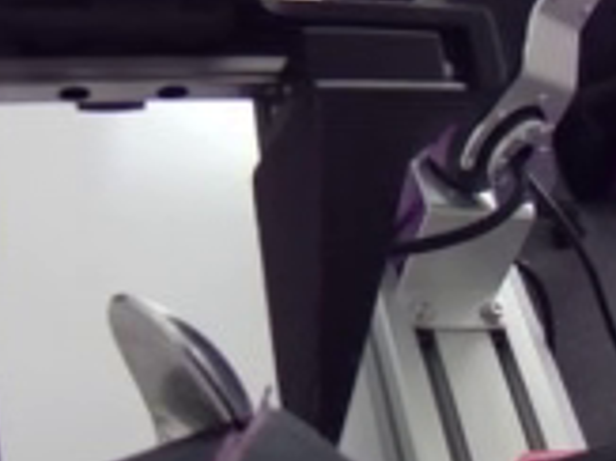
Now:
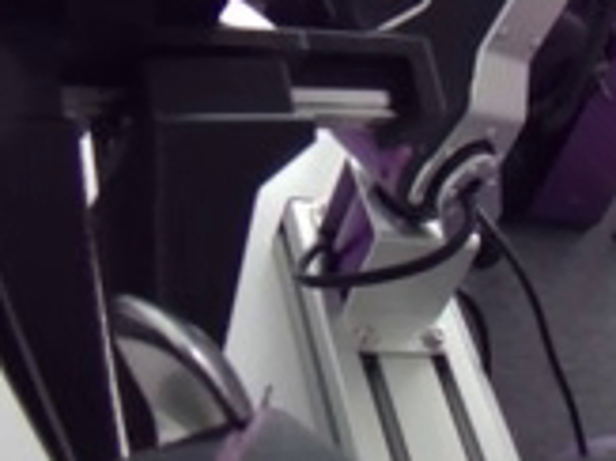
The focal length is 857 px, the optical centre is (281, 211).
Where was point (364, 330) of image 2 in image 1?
[420, 306]
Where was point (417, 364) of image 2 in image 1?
[474, 339]
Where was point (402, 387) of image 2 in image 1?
[458, 362]
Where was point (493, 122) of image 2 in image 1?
[544, 88]
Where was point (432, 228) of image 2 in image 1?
[485, 198]
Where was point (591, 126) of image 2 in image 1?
out of view
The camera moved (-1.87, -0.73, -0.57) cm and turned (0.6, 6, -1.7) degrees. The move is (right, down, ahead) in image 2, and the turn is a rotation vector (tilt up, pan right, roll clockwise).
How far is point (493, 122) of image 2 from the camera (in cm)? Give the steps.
Match in image 1: (544, 88)
Lens distortion: too large to triangulate
Depth by eye ≈ 38.0 cm
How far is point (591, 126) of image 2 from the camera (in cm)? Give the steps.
Match in image 1: out of view, so can't triangulate
Depth by eye ≈ 166.2 cm
